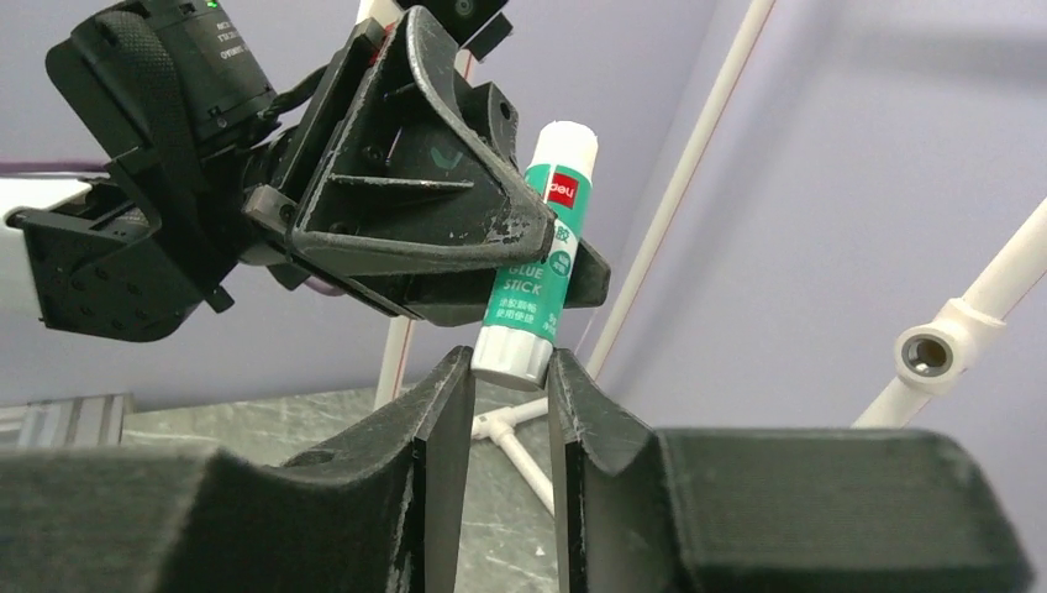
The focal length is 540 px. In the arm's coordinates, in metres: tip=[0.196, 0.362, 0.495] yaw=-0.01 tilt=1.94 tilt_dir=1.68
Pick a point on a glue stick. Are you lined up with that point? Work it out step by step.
Glue stick: pixel (527, 300)
Going straight down, the gripper lands at: (512, 361)
Offset right in the picture ≈ -0.003 m
Offset up in the picture ≈ -0.006 m, after correcting for the viewing angle (in raw pixels, the point is above the landing spot)
Picture right, in the arm's axes = (cos(yaw), sin(yaw)) = (cos(-0.01), sin(-0.01)) = (1.000, -0.010)
Picture up, in the arm's axes = (-sin(yaw), cos(yaw)) = (0.010, 1.000)
Move = offset right * picture right + offset up * picture up = -0.003 * (1.000, -0.010) + (-0.006) * (0.010, 1.000) = (-0.003, -0.006) m
New position = tip + move = (0.196, 0.362) + (-0.003, -0.006) = (0.193, 0.356) m
Distance to move = sqrt((-0.003)^2 + (-0.006)^2) = 0.007 m
Lined up (within 0.02 m)? 0.007 < 0.02, so yes
